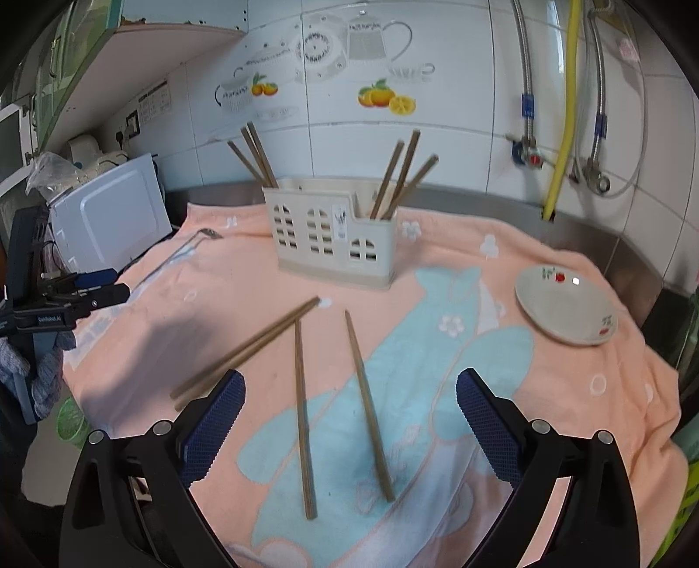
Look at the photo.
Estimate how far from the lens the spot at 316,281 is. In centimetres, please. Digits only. 41.1
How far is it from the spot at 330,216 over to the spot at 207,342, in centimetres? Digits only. 23.2
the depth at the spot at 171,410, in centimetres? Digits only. 23.4
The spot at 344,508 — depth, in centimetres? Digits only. 16.7
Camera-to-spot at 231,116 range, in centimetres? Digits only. 44.8
